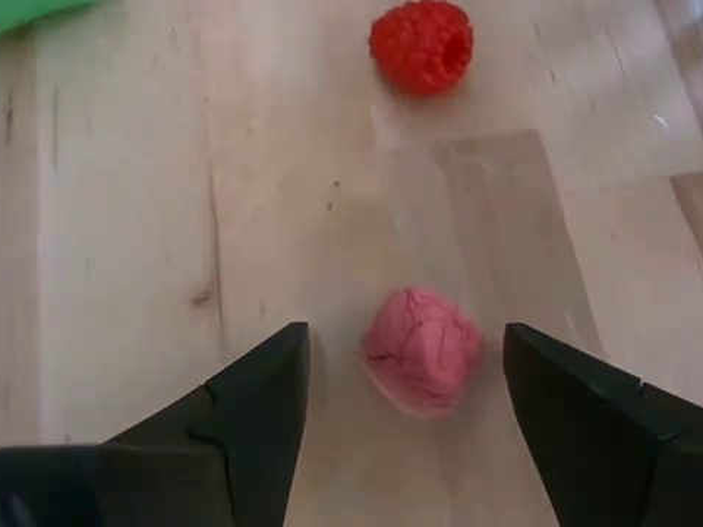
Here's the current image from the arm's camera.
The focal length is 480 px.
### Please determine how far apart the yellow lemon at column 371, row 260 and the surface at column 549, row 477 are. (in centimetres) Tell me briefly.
I can't find the yellow lemon in this picture.

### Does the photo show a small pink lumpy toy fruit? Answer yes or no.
Yes

